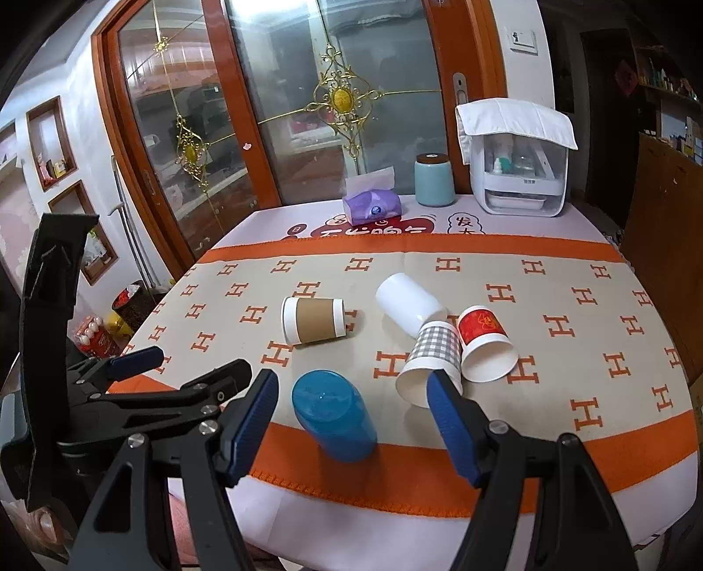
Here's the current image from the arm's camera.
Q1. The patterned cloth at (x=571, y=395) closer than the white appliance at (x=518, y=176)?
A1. yep

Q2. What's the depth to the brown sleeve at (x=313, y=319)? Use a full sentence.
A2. The brown sleeve at (x=313, y=319) sits 36.1 centimetres from the camera.

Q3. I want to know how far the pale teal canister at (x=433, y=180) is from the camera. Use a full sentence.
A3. The pale teal canister at (x=433, y=180) has a depth from the camera of 62.5 centimetres.

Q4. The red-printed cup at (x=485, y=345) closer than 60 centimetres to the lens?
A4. yep

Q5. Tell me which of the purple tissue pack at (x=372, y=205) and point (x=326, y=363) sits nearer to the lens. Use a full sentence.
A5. In the depth comparison of the purple tissue pack at (x=372, y=205) and point (x=326, y=363), the closer one is point (x=326, y=363).

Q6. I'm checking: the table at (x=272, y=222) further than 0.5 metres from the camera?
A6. yep

